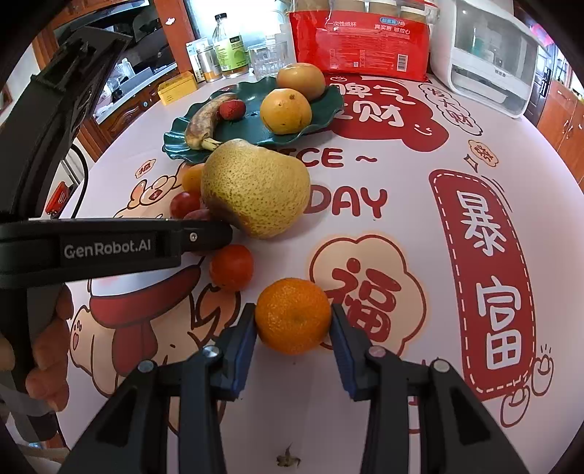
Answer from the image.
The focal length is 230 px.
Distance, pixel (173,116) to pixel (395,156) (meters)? My estimate is 0.421 m.
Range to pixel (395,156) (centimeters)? 19.5 cm from the camera.
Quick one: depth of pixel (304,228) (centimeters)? Estimated at 16.4 cm.
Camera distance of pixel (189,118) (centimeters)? 27.2 cm.
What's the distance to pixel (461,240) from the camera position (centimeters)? 14.1 cm or so.
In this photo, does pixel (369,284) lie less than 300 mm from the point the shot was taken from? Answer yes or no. Yes.
